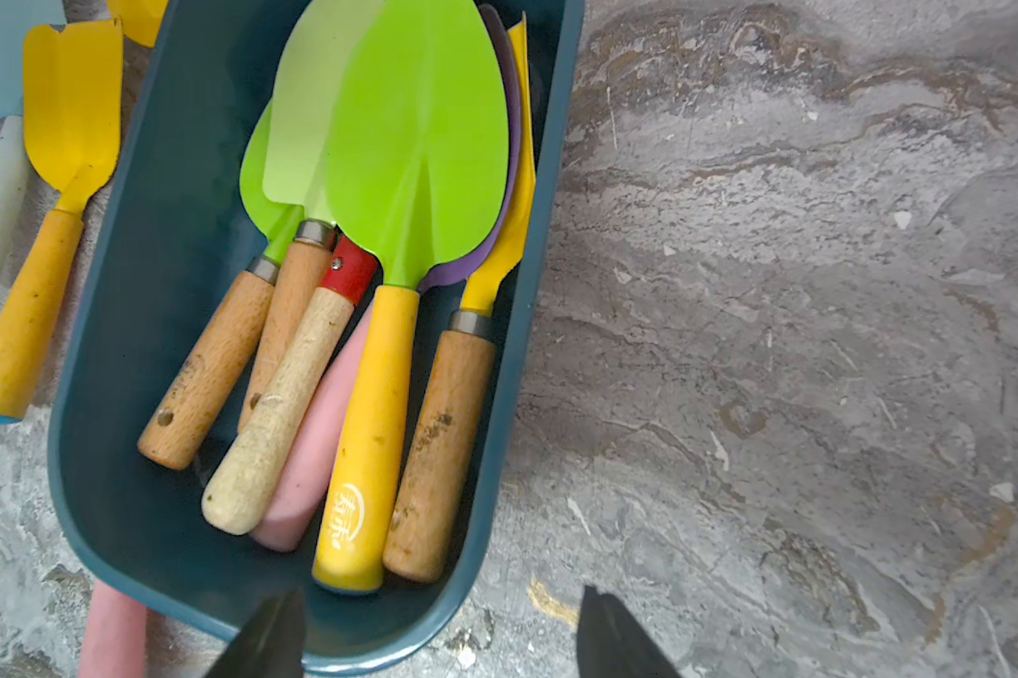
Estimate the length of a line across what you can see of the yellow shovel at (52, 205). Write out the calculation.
Physical span: about 19.9 cm
Opposite edges: (16, 421), (84, 23)
Span in the image = sqrt((84 - 16)^2 + (421 - 23)^2) = 404 px
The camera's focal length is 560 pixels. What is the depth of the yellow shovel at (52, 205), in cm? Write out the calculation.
Depth = focal length * physical span / span in the image = 560 * 19.9 / 404 = 27.6 cm
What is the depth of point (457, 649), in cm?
21.5
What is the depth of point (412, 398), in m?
0.225
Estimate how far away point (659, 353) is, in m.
0.213
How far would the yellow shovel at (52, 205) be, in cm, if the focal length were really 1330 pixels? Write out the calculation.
Depth = focal length * physical span / span in the image = 1330 * 19.9 / 404 = 65.5 cm
